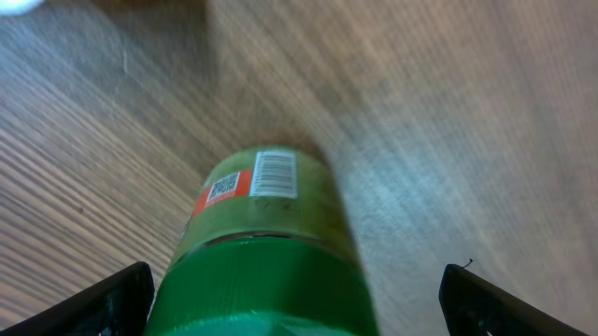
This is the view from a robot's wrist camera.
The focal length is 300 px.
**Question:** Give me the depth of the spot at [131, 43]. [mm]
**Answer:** Around 112 mm.

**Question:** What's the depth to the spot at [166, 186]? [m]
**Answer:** Depth: 0.143 m.

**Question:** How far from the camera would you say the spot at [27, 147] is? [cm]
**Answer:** Estimated at 13.1 cm.

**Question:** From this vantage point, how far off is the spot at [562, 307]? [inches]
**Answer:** Looks like 7.8 in.

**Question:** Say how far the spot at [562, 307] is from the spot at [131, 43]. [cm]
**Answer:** approx 28.7 cm

